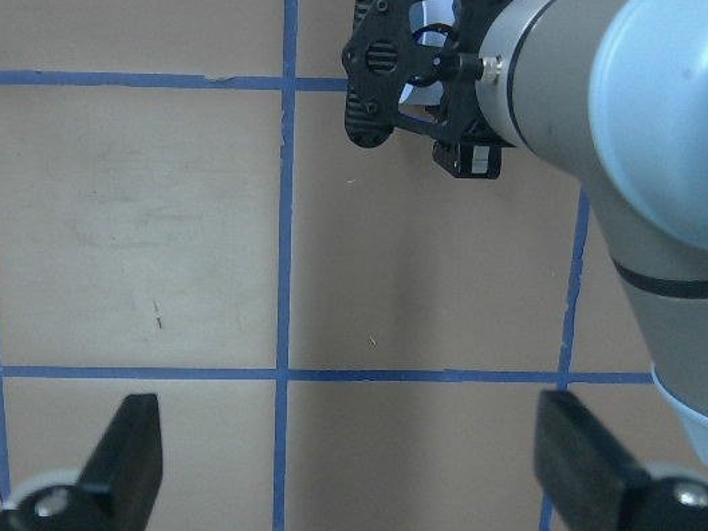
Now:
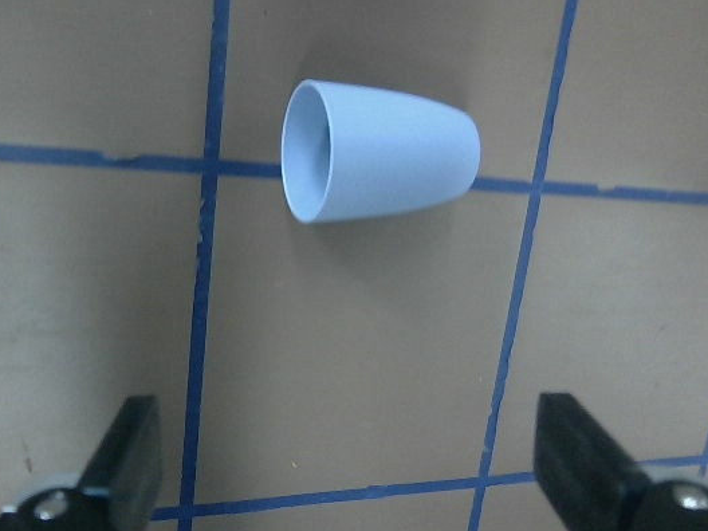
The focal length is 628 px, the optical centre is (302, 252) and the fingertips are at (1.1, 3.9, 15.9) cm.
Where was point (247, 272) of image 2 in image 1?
[323, 171]
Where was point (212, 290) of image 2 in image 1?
[295, 185]
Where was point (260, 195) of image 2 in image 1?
[331, 105]
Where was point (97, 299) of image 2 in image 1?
[205, 192]
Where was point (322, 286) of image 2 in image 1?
[391, 183]
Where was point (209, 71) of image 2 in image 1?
[285, 7]
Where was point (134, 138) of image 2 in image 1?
[228, 63]
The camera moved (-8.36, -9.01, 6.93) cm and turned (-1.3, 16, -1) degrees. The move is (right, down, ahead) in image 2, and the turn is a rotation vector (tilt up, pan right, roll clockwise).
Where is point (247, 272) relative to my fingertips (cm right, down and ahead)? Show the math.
Same point in image 1: (323, 171)
Lens distortion: small
With the camera's turn undone = (323, 171) rotated by (1.3, -16, 1) degrees = (146, 153)
Disparity in y = 153 - 272 = -119 px
Pixels from centre = 153 - 252 = -99 px
Depth = (focal length * move down - pixels from centre * move ahead) / disparity = (628 * (-9.01) - (-99) * 6.93) / (-119) = (-5658.28 - (-686.07)) / (-119) = -4972.21 / (-119) = 41.8 cm
Right of the camera = (x - centre x) * depth / focal length = (247 - 302) * 41.8 / 628 = -3.7 cm
Down from the camera = (y - centre y) * depth / focal length = (272 - 252) * 41.8 / 628 = 1.3 cm
Offset = (right, down, depth) - fingertips = (-3.7, 1.3, 41.8) - (1.1, 3.9, 15.9) = (-4.8, -2.6, 25.9) cm
Between the fingers? no
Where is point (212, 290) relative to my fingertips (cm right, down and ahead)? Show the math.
Same point in image 1: (295, 185)
Lens distortion: small
With the camera's turn undone = (295, 185) rotated by (1.3, -16, 1) degrees = (115, 166)
Disparity in y = 166 - 290 = -124 px
Pixels from centre = 166 - 252 = -86 px
Depth = (focal length * move down - pixels from centre * move ahead) / disparity = (628 * (-9.01) - (-86) * 6.93) / (-124) = (-5658.28 - (-595.98)) / (-124) = -5062.3 / (-124) = 40.8 cm
Right of the camera = (x - centre x) * depth / focal length = (212 - 302) * 40.8 / 628 = -5.8 cm
Down from the camera = (y - centre y) * depth / focal length = (290 - 252) * 40.8 / 628 = 2.5 cm
Offset = (right, down, depth) - fingertips = (-5.8, 2.5, 40.8) - (1.1, 3.9, 15.9) = (-6.9, -1.4, 24.9) cm
Between the fingers? no
